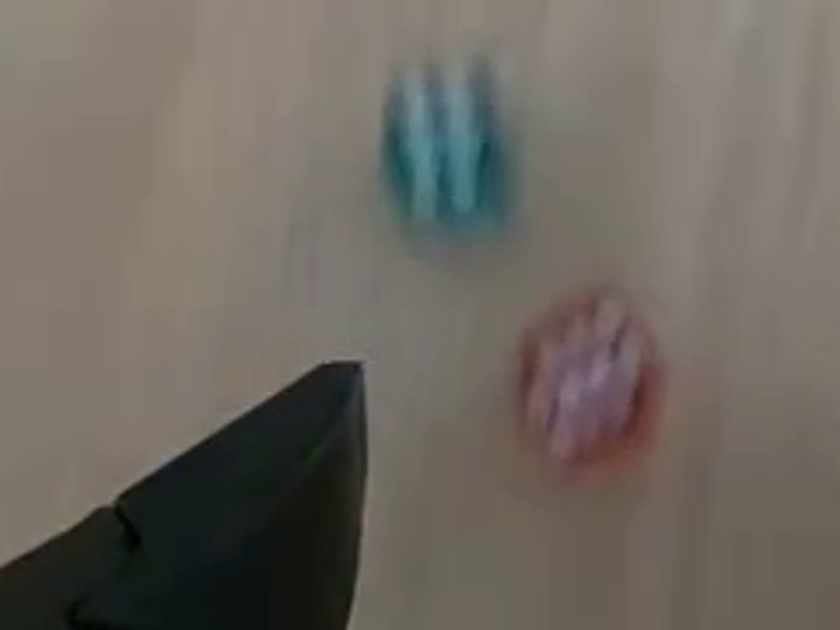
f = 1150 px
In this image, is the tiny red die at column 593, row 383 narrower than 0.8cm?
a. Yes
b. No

b. No

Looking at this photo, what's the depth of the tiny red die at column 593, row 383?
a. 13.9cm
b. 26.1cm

a. 13.9cm

